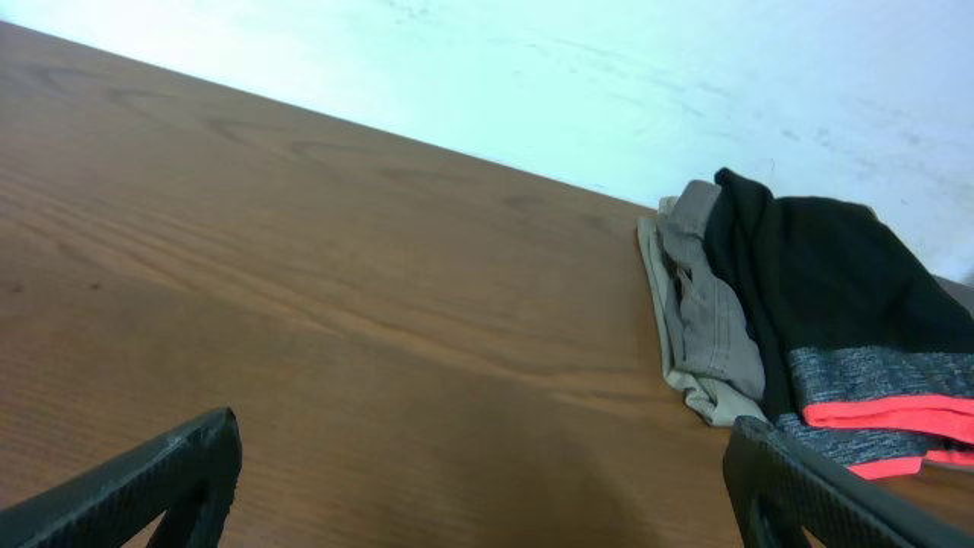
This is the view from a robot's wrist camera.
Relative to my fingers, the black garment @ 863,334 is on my right.
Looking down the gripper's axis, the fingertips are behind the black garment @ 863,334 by 21.7 cm.
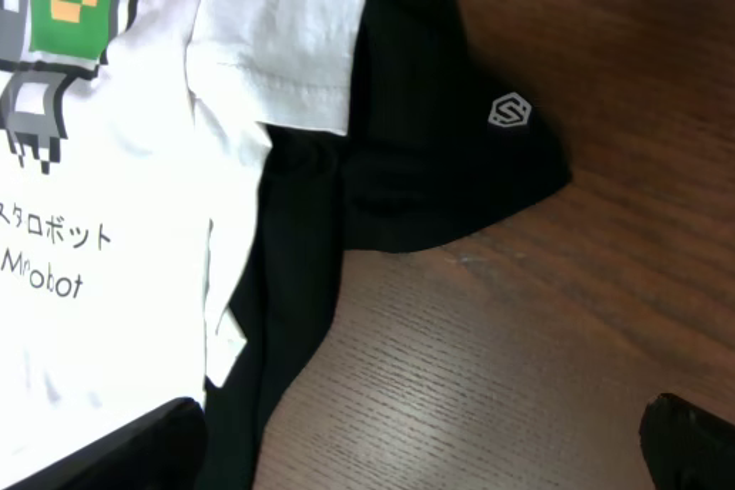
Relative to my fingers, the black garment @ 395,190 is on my left.
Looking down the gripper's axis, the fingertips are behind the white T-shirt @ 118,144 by 14.8 cm.
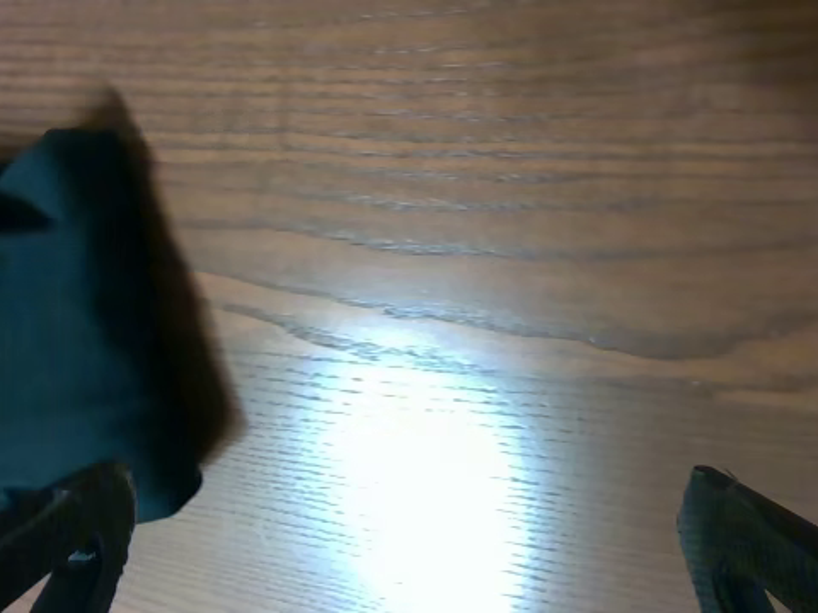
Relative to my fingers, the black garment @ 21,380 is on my left.
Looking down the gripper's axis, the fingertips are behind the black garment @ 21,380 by 11.4 cm.
